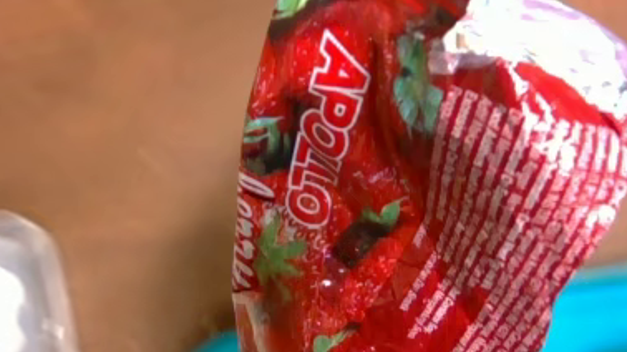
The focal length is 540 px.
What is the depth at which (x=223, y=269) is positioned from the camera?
0.955 feet

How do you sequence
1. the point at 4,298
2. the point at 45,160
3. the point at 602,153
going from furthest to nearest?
1. the point at 45,160
2. the point at 4,298
3. the point at 602,153

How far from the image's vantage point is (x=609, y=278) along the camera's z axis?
28.2 centimetres

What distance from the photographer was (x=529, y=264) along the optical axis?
0.089m

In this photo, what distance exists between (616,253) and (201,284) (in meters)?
0.223

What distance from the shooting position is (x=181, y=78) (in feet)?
1.004

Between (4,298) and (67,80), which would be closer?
(4,298)

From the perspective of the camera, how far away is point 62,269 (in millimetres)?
291

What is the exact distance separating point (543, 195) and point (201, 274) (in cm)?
23.2

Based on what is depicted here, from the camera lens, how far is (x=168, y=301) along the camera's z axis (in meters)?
0.288

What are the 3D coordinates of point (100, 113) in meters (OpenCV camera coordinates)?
(-0.120, -0.035, 0.304)

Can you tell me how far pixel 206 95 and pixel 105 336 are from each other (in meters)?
0.144

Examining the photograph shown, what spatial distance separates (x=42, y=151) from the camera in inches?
11.84

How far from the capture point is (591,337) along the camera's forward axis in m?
0.279

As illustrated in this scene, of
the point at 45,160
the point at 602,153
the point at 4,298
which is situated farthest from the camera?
the point at 45,160

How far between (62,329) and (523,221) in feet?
0.889

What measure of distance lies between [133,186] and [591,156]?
0.844 feet

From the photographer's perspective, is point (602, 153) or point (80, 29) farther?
point (80, 29)

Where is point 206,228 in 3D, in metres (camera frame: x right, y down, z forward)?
(-0.059, 0.029, 0.293)

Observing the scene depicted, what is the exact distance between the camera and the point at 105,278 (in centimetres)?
29.0

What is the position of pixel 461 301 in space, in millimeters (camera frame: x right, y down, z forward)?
(26, 22, 95)
